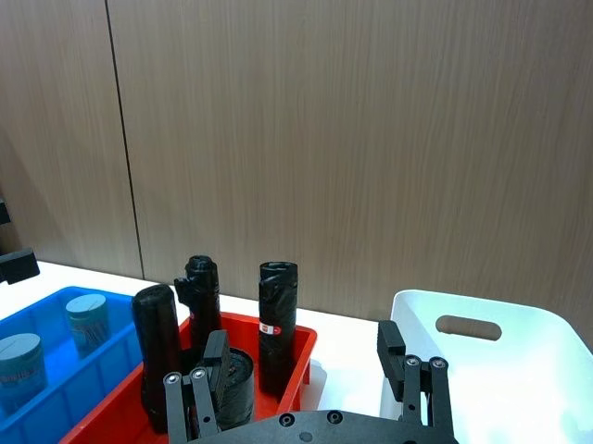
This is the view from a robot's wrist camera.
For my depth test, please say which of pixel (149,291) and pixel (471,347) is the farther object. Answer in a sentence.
Given pixel (149,291) and pixel (471,347), the farther one from the lens is pixel (471,347).
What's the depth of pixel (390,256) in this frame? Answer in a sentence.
In camera coordinates, pixel (390,256) has a depth of 0.572 m.
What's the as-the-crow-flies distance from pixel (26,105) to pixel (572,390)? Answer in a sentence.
As the crow flies, pixel (26,105) to pixel (572,390) is 0.950 m.
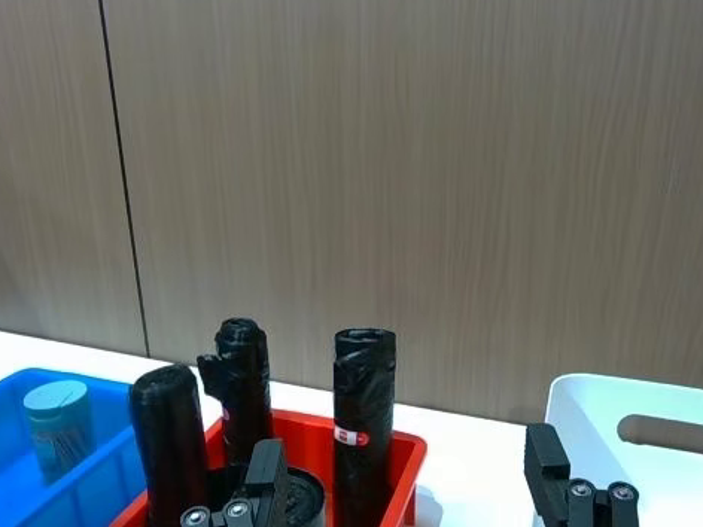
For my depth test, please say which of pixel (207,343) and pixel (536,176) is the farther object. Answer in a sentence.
Given pixel (207,343) and pixel (536,176), the farther one from the lens is pixel (207,343).
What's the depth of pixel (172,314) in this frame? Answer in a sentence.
In camera coordinates, pixel (172,314) has a depth of 0.724 m.
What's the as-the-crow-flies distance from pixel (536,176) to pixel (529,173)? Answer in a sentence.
As the crow flies, pixel (536,176) to pixel (529,173) is 0.007 m.
